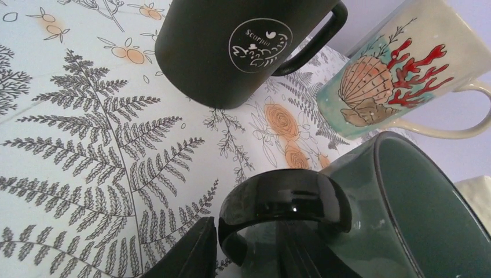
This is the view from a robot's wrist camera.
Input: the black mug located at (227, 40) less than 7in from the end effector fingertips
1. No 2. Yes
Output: 2
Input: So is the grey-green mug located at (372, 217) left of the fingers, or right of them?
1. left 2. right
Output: 2
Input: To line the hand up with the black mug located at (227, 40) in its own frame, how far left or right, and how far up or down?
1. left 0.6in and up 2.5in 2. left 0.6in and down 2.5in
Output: 1
